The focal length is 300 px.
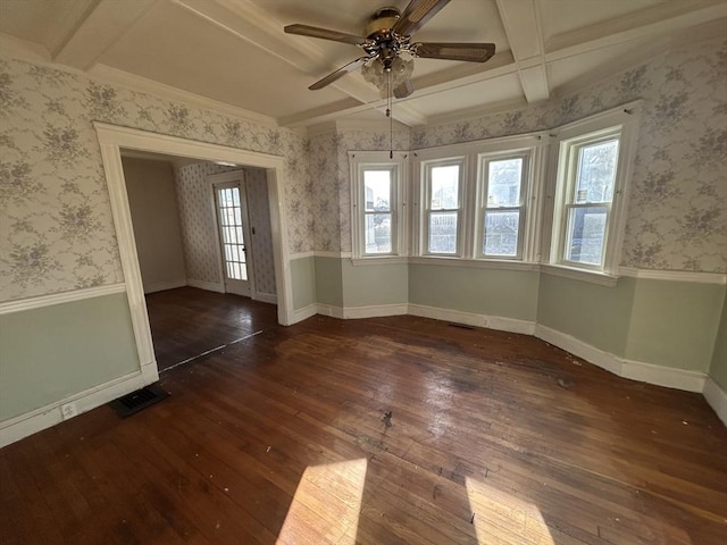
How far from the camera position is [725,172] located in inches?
82.1

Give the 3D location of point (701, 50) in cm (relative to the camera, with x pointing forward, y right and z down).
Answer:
(206, 236, -155)

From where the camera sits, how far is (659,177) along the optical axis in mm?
2303

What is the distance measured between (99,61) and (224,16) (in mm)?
1228

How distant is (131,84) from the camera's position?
241cm

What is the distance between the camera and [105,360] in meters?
2.43

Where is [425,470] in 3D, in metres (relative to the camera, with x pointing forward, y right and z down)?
(1.73, 0.36, 1.16)

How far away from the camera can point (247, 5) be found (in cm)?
169

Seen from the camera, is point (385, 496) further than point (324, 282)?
No

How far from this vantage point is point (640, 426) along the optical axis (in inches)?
80.4

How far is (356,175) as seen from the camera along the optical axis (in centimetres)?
387

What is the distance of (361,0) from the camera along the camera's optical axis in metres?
1.68

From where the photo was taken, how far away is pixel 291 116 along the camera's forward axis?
3502 millimetres

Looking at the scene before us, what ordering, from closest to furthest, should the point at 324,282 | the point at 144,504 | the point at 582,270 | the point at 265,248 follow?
the point at 144,504 < the point at 582,270 < the point at 324,282 < the point at 265,248

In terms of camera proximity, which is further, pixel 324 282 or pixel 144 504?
pixel 324 282

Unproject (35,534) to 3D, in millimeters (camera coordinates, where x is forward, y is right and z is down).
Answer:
(1438, -1594, 1273)

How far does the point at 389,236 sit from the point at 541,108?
2213mm

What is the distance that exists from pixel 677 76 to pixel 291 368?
3910mm

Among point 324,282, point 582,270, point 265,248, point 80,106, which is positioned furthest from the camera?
point 265,248

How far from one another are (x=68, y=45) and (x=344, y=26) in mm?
1727

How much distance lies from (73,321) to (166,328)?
6.29 feet

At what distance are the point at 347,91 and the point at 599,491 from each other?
3296 millimetres

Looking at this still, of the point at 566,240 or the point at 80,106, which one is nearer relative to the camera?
the point at 80,106
